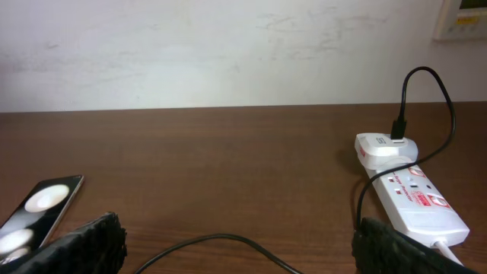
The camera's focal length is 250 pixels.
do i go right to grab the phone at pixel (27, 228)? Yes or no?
no
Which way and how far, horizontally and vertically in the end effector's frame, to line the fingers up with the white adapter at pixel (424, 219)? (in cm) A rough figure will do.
It's 20 centimeters right and 12 centimeters down.
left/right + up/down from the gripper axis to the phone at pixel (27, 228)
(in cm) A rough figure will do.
You'd move 28 centimeters left and 17 centimeters down.
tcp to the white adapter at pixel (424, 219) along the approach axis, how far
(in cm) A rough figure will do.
It's 13 centimeters.
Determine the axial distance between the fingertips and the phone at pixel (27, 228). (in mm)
164 millimeters.
